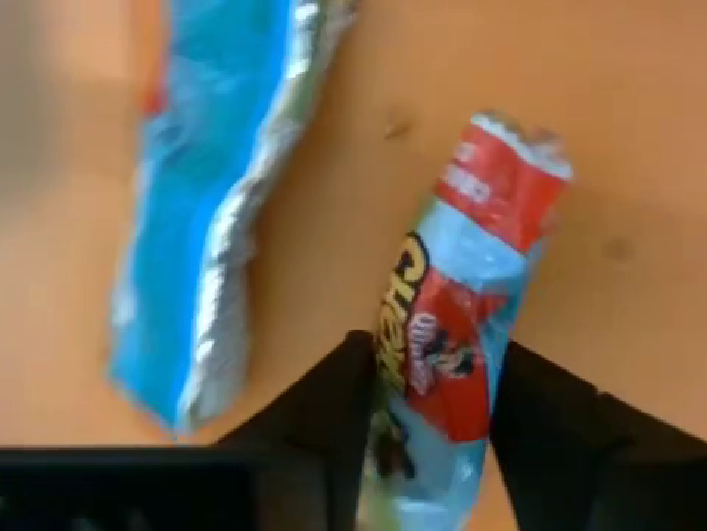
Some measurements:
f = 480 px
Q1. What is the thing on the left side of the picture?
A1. A bar-shaped blue and silver wrapper

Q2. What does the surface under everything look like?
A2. A plain orange-tan surface

Q3. Taking the red-and-blue granola bar at (473, 280) as the reference, how far behind it is point (16, 350) in depth? Measure in mm. No need to be exact. Format: JSON
A3. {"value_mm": 92}

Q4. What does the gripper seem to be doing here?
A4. It seems to be grasping a wrapped snack bar.

